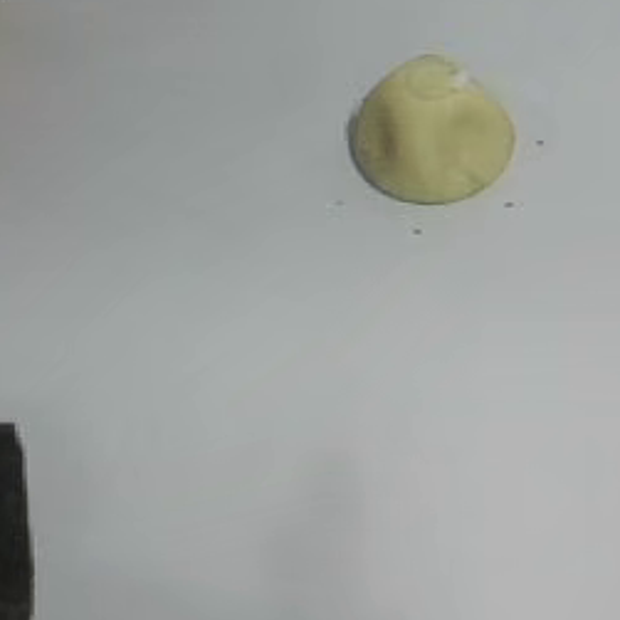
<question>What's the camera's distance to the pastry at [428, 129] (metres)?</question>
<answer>0.461 metres</answer>
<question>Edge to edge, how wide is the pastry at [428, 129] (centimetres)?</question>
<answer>5.6 centimetres</answer>
